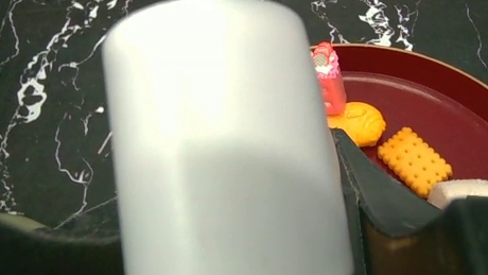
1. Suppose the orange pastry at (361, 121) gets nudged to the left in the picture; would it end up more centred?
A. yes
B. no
A.
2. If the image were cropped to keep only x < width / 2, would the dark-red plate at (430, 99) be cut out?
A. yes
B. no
A.
